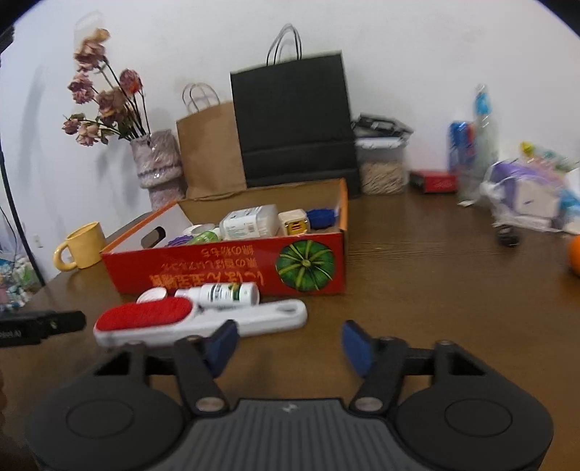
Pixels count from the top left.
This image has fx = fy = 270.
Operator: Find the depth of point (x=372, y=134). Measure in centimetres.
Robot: 50.2 centimetres or so.
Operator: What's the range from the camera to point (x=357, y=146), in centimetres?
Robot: The camera is 52.3 centimetres from point (x=357, y=146).
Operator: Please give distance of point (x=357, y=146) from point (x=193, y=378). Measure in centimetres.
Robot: About 55.8 centimetres, straight-line.
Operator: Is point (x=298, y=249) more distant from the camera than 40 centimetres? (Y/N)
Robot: N
